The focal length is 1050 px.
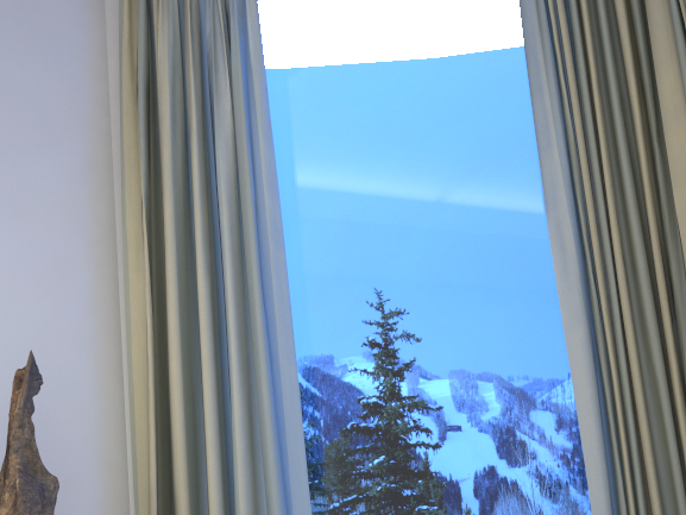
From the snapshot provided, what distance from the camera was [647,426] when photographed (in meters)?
2.05

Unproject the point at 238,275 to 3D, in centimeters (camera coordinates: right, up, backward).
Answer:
(-23, -4, -227)

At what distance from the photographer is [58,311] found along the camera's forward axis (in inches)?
90.4

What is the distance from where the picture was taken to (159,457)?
2273 millimetres

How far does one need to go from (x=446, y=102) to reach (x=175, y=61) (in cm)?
62

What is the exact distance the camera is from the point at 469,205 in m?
2.34

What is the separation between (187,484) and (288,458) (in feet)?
0.72

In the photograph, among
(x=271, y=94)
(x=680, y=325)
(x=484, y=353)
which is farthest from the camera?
(x=271, y=94)

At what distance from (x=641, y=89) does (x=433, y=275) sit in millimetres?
563

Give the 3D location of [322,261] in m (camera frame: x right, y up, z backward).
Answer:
(-0.05, -0.01, -2.38)

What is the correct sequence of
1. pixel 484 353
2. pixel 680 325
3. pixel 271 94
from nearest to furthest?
pixel 680 325
pixel 484 353
pixel 271 94

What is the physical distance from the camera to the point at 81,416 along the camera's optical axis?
2263 millimetres

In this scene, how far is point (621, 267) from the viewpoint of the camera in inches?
83.7

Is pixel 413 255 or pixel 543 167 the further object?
pixel 413 255

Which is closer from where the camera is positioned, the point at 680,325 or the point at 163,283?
the point at 680,325

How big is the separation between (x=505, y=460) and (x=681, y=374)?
39 cm

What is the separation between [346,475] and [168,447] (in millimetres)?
394

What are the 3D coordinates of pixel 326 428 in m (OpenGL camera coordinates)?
(-0.04, -0.38, -2.30)

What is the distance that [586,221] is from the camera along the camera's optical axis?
2.18 metres

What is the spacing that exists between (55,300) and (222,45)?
684 millimetres

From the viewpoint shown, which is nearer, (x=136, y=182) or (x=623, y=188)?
(x=623, y=188)

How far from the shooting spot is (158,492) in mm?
2255

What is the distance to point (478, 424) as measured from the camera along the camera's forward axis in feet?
7.34
